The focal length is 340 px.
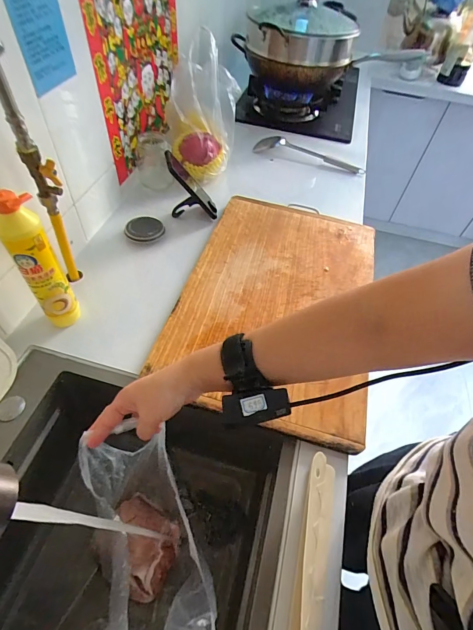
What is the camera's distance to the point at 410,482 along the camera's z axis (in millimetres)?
349

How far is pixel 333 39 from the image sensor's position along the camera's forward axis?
0.920 m

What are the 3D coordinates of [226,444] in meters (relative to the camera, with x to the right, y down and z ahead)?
(-0.020, 0.250, 0.659)

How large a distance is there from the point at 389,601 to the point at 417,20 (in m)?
2.064

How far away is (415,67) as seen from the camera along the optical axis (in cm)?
143.3

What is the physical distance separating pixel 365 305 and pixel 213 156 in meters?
0.668

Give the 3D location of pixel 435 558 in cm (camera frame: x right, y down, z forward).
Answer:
(16.5, 20.1, 28.3)

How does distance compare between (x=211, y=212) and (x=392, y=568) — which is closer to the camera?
(x=392, y=568)

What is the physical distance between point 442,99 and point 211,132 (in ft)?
4.217

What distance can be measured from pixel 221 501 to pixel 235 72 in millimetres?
1292

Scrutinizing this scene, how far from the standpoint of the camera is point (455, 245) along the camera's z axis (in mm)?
2139

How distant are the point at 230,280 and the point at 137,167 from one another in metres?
0.391

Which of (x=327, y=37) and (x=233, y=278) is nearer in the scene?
(x=233, y=278)

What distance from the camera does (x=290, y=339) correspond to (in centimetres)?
34.6

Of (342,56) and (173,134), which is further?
(342,56)

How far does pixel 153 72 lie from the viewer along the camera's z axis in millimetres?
793

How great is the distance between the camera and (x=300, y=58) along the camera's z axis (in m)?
0.937

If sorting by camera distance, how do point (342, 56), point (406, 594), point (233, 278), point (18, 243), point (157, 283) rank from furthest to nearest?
point (342, 56) → point (157, 283) → point (233, 278) → point (18, 243) → point (406, 594)

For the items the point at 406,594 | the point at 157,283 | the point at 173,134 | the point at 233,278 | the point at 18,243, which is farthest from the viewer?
the point at 173,134

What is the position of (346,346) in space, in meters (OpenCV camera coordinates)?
(0.106, 0.030, 0.330)

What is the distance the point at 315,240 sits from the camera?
29.11 inches

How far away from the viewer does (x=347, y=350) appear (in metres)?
0.331

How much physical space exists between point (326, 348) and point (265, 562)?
0.310 m
